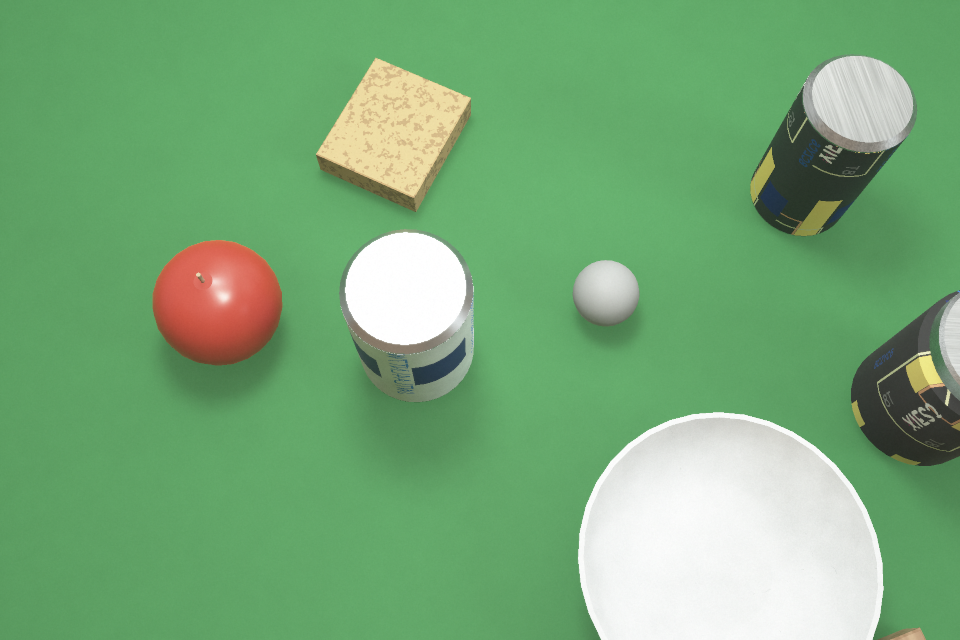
As the crow flies, the can located at (832, 143) to the box located at (394, 134) is 28.3cm.
Of the can located at (832, 143) and the box located at (394, 134), the one sitting further away is the box.
The z-distance from the camera to the bowl located at (728, 538) is 58.3cm.
A straight line from the ball located at (606, 293) to the spot at pixel (475, 206) would be 12.2cm long.
